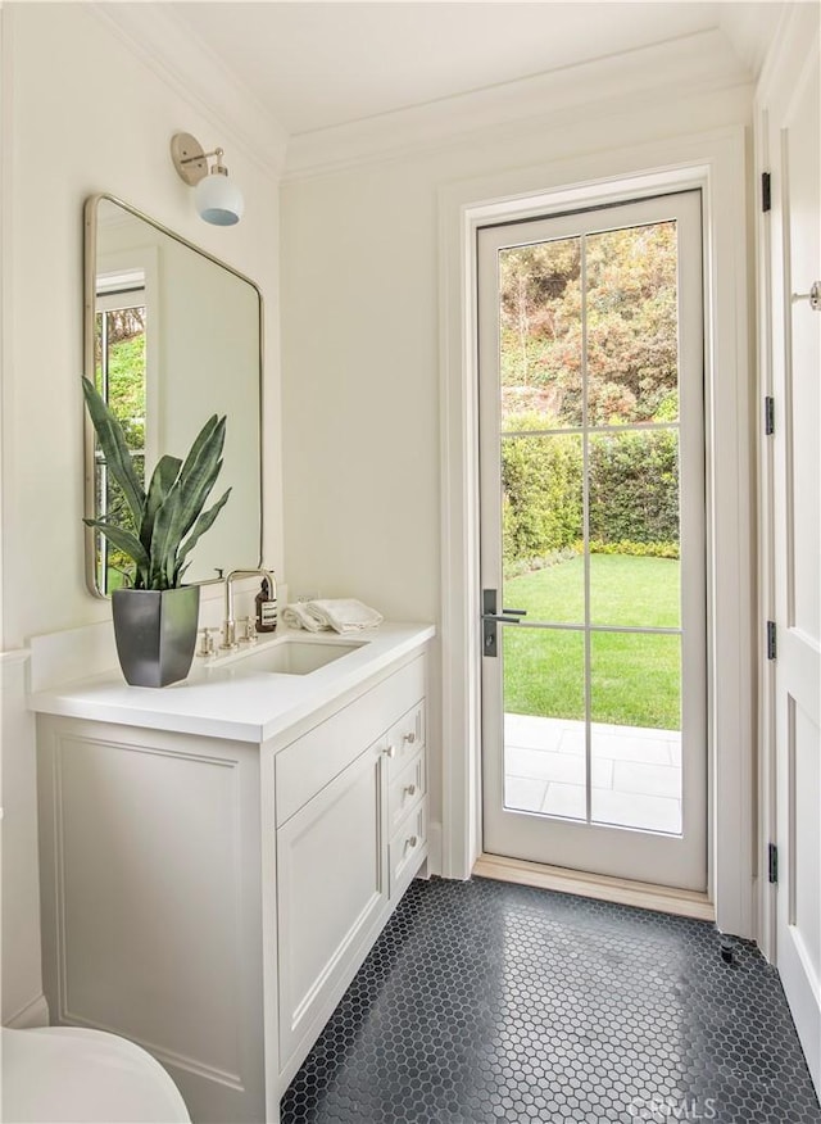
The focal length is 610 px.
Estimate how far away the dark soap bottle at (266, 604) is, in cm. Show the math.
Opposite edges: (265, 575), (266, 633)
True span: about 18.6 cm
Span in the image = sqrt((266 - 265)^2 + (633 - 575)^2) = 58 px
Depth = focal length * true span / span in the image = 610 * 18.6 / 58 = 195.6 cm
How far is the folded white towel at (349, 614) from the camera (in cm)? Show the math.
Opposite edges: (312, 617), (381, 615)
True span: about 22.4 cm
Span in the image = sqrt((381 - 312)^2 + (617 - 615)^2) = 69 px
Depth = focal length * true span / span in the image = 610 * 22.4 / 69 = 198.0 cm
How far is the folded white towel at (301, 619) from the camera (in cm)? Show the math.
Opposite edges: (282, 616), (326, 625)
True span: about 14.8 cm
Span in the image = sqrt((326 - 282)^2 + (625 - 616)^2) = 45 px
Depth = focal length * true span / span in the image = 610 * 14.8 / 45 = 200.6 cm
